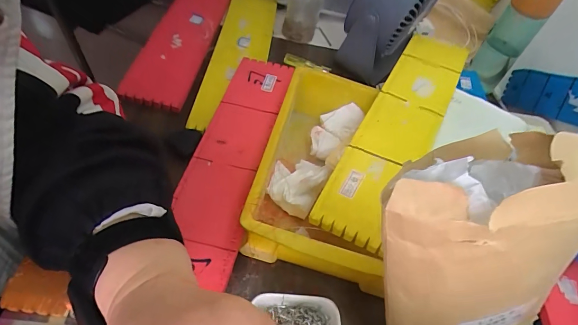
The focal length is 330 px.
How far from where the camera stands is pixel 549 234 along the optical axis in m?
0.164

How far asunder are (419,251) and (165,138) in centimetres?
30.8

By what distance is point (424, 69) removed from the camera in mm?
427

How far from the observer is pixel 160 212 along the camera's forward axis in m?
0.252

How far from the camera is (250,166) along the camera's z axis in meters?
0.377

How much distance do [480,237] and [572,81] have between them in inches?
17.74

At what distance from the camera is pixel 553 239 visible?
168 millimetres

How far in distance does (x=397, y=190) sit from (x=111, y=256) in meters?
0.186

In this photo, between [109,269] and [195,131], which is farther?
[195,131]

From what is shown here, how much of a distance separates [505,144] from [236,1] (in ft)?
1.859

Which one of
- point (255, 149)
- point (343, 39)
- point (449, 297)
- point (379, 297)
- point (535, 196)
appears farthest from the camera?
point (343, 39)

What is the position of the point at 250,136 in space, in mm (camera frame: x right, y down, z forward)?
(-47, -31, 400)

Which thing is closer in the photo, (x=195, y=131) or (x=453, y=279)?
(x=453, y=279)

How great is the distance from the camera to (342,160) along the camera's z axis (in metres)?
0.358

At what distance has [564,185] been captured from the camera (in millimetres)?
150

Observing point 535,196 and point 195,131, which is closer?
point 535,196

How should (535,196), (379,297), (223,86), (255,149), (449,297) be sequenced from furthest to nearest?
(223,86) → (255,149) → (379,297) → (449,297) → (535,196)

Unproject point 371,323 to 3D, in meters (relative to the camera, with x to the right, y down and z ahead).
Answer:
(0.086, 0.168, 0.348)

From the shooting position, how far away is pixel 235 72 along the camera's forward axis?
1.603ft

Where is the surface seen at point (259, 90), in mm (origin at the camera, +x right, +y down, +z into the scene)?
(-41, -98, 454)

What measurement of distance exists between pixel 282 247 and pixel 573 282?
0.338 meters

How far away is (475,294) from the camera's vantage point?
0.196m

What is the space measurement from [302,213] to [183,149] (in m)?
0.158
